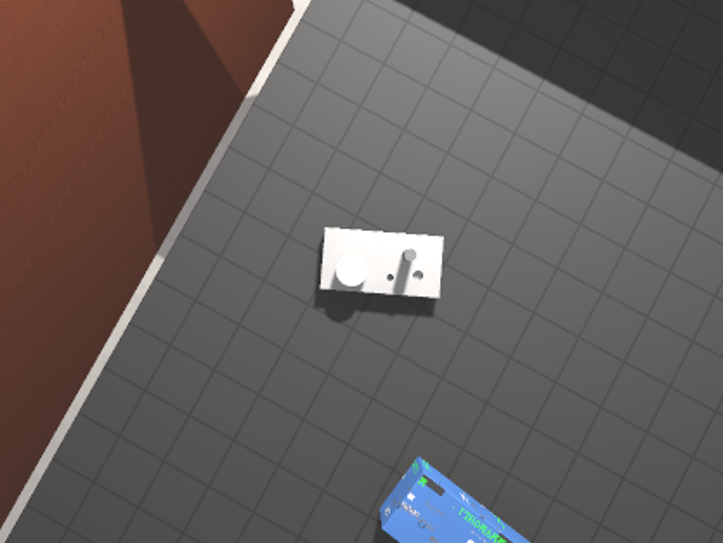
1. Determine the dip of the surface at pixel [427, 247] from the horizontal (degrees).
0
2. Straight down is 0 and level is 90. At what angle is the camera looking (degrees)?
1
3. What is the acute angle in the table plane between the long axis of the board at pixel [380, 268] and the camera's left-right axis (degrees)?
5
